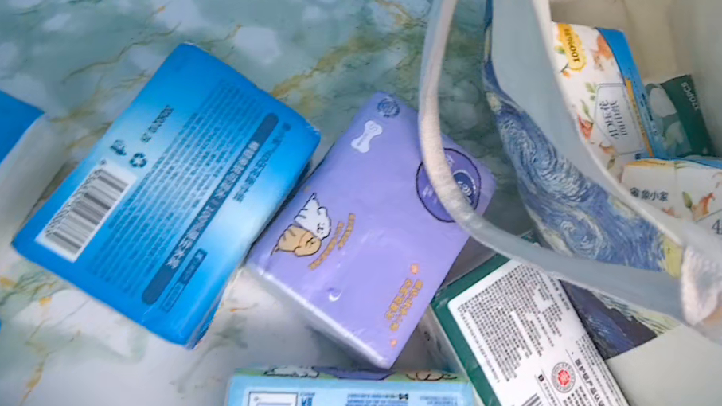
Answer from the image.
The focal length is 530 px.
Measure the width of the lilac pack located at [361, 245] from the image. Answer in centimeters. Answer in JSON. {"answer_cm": 9.7}
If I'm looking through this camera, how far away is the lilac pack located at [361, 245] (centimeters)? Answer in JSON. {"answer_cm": 30.2}
